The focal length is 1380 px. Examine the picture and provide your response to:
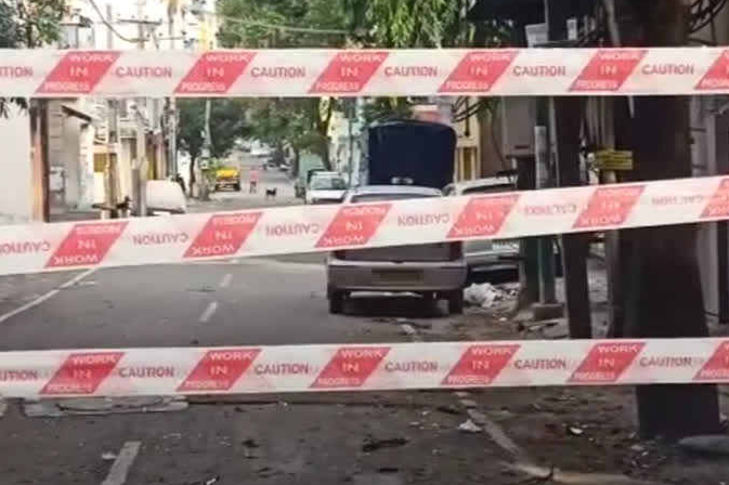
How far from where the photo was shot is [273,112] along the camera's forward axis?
59.1 m

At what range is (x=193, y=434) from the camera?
981 centimetres

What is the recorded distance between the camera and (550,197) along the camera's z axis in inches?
224

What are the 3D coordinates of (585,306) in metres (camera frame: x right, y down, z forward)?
(2.20, 0.64, 13.80)

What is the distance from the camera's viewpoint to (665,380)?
5.93 m

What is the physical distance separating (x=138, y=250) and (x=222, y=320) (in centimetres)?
1215

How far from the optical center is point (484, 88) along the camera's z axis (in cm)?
559

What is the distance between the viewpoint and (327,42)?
114 ft

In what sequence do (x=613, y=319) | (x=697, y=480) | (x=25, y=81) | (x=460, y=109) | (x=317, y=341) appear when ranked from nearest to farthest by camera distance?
(x=25, y=81)
(x=697, y=480)
(x=613, y=319)
(x=317, y=341)
(x=460, y=109)

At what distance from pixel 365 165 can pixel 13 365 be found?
94.7ft

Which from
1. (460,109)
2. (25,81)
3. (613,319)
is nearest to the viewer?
(25,81)

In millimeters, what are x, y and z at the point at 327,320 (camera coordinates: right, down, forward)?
(-473, 1009, 17781)

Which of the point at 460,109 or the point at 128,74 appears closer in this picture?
the point at 128,74

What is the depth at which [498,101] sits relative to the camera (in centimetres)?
1970

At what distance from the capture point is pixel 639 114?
8667mm

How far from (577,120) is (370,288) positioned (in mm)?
5263

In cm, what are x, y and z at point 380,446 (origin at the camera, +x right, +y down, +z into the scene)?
(11, 138, 936)

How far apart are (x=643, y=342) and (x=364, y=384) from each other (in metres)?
1.22

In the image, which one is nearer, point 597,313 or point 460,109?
point 597,313

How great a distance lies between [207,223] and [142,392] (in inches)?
29.0

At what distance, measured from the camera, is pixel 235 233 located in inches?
216

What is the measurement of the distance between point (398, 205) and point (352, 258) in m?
12.7

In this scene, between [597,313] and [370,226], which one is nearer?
[370,226]
